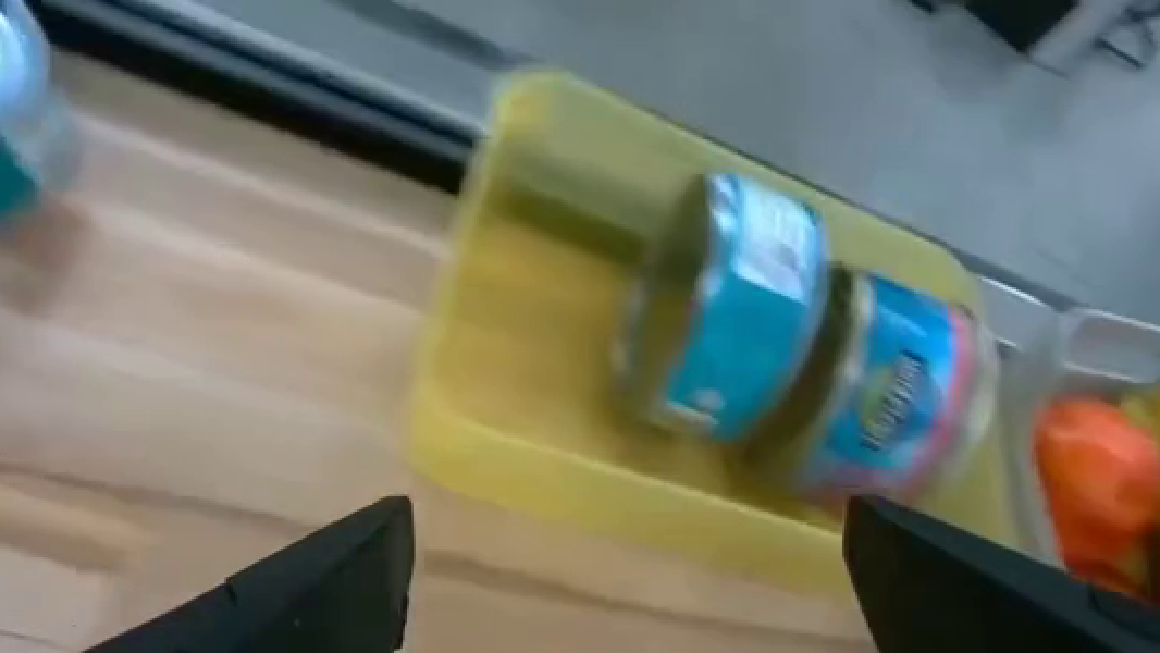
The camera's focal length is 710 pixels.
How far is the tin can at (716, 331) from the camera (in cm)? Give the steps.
True span ≈ 7.6 cm
Edge pixels: (677, 430), (773, 189)
Span in pixels = √((773 - 677)² + (430 - 189)²) = 259 px
Distance = focal length × true span / span in pixels = 710 × 7.6 / 259 = 20.8 cm
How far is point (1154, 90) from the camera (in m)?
2.833
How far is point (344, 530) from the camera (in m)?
0.091
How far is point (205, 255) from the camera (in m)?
0.223
